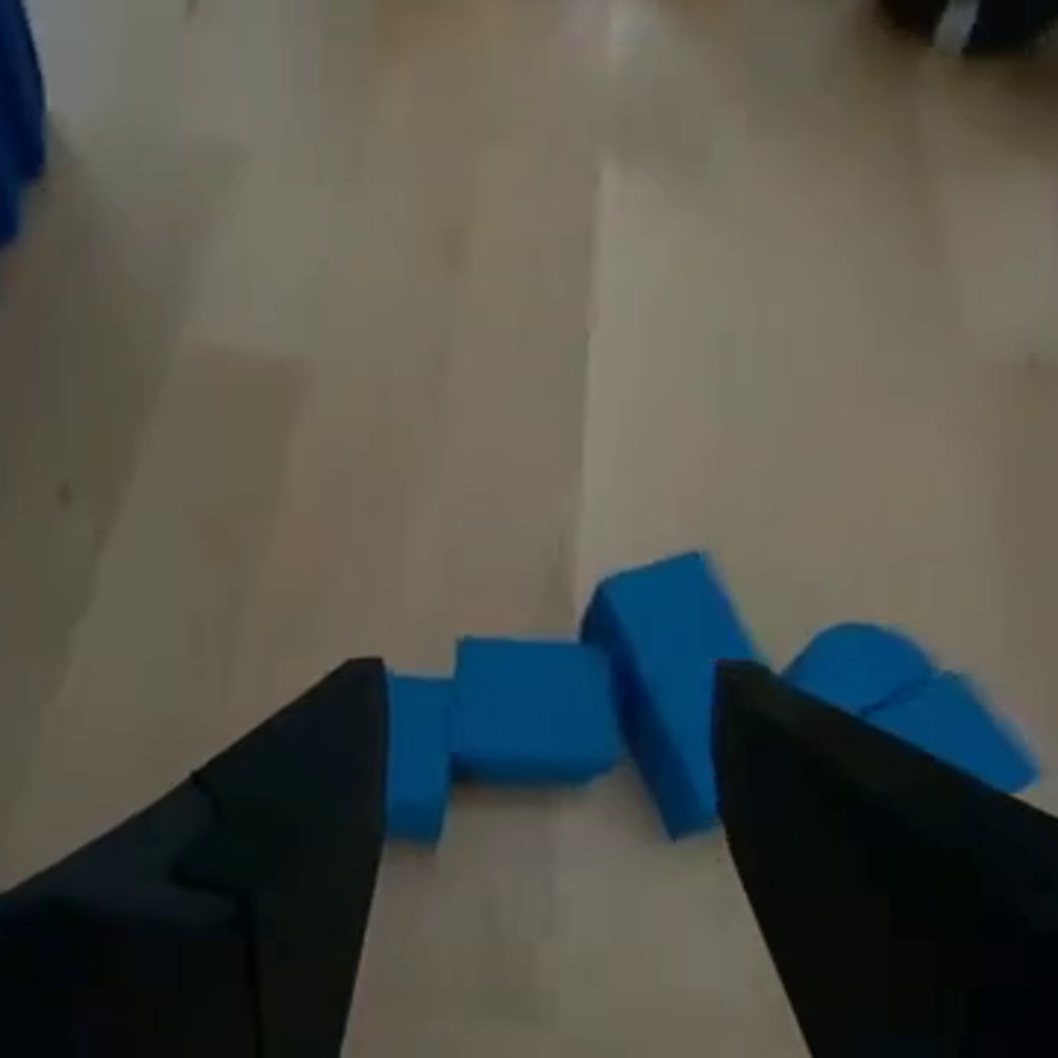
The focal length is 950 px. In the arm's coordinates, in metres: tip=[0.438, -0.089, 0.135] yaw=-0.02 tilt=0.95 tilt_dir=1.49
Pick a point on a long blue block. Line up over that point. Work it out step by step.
Long blue block: pixel (944, 721)
Where the gripper would land: (471, 937)
Offset right in the picture ≈ 0.107 m
Offset up in the picture ≈ 0.042 m
Picture right, in the arm's axes = (cos(yaw), sin(yaw)) = (cos(-0.02), sin(-0.02)) = (1.000, -0.020)
Picture up, in the arm's axes = (-sin(yaw), cos(yaw)) = (0.020, 1.000)
Move = offset right × picture right + offset up × picture up = 0.107 × (1.000, -0.020) + 0.042 × (0.020, 1.000) = (0.108, 0.040) m
Goal = tip + move = (0.438, -0.089) + (0.108, 0.040) = (0.546, -0.049) m
Distance to move = √(0.108² + 0.040²) = 0.115 m
Lined up before moving (within 0.02 m)? 0.115 ≥ 0.02, so no
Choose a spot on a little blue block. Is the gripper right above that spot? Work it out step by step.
Little blue block: pixel (415, 692)
Where the gripper would land: (471, 937)
Offset right in the picture ≈ -0.015 m
Offset up in the picture ≈ 0.046 m
Picture right, in the arm's axes = (cos(yaw), sin(yaw)) = (cos(-0.02), sin(-0.02)) = (1.000, -0.020)
Picture up, in the arm's axes = (-sin(yaw), cos(yaw)) = (0.020, 1.000)
Move = offset right × picture right + offset up × picture up = -0.015 × (1.000, -0.020) + 0.046 × (0.020, 1.000) = (-0.014, 0.046) m
Goal = tip + move = (0.438, -0.089) + (-0.014, 0.046) = (0.424, -0.043) m
Distance to move = √((-0.014)² + 0.046²) = 0.048 m
Lined up (within 0.02 m)? 0.048 ≥ 0.02, so no
